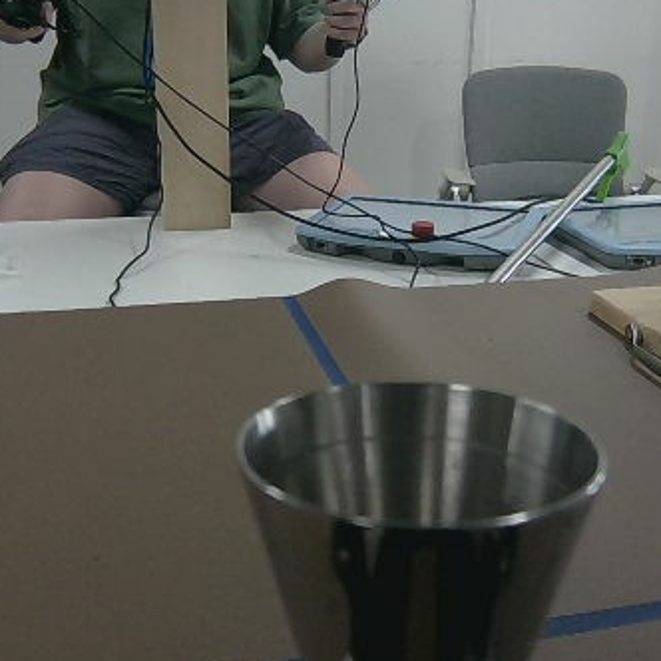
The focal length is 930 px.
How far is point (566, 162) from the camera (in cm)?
244.0
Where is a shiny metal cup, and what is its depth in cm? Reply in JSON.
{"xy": [391, 622], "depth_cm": 18.0}
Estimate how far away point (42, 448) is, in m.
0.480
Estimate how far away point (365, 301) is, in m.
0.702
